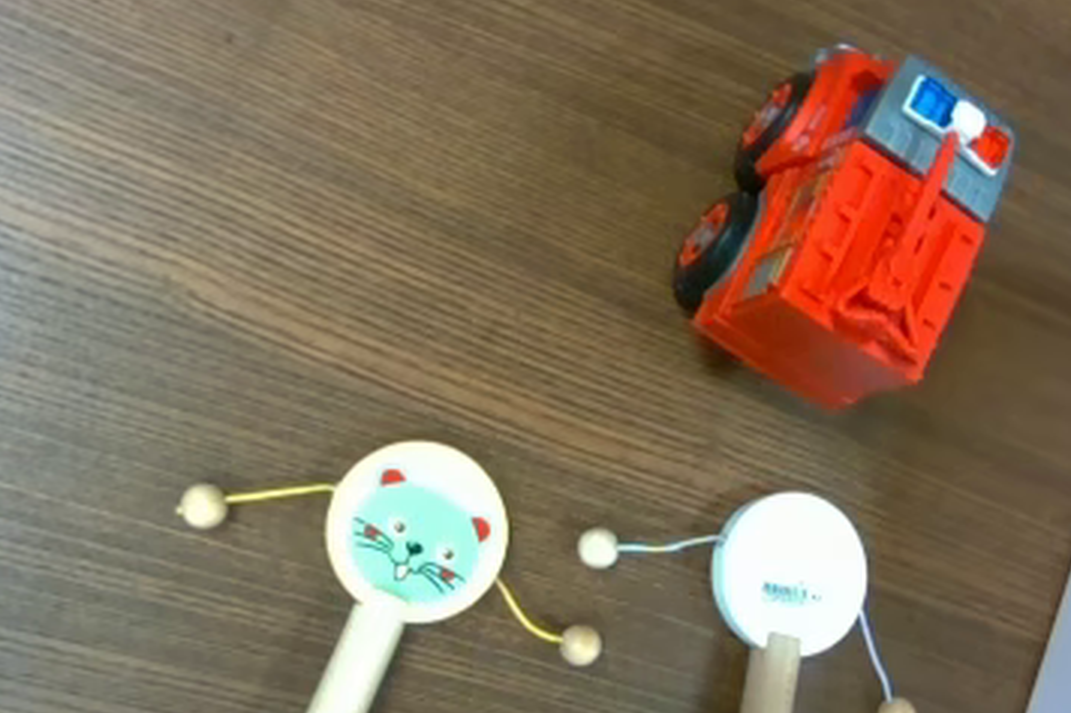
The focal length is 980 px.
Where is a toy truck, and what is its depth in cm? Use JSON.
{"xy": [825, 260], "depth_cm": 23.5}
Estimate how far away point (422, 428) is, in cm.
27.9
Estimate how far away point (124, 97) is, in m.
0.262
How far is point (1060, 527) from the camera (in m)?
0.330
